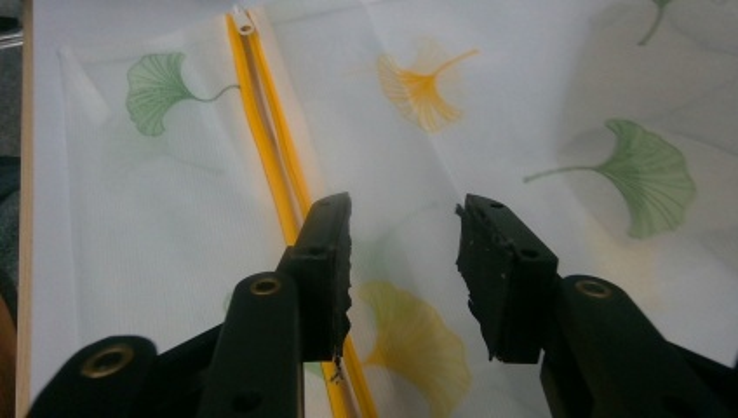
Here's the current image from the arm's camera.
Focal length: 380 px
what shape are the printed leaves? Fan-shaped with thin stems
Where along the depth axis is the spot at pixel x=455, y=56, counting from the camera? approx. 0.206 meters
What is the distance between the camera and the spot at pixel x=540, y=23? approx. 0.217 meters
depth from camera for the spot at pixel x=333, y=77 approx. 0.199 meters
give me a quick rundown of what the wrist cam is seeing A thin, whitish sheet or pouch with green and yellow leaf prints lies on a pale surface, with a yellow zipper running along it. Two black gripper jaws reach in from the bottom, open with a gap between them. A light wood-coloured edge runs down the left side.
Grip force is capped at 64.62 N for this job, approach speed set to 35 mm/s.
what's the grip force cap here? 64.62 N
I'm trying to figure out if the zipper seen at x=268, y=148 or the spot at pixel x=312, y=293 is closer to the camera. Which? the spot at pixel x=312, y=293
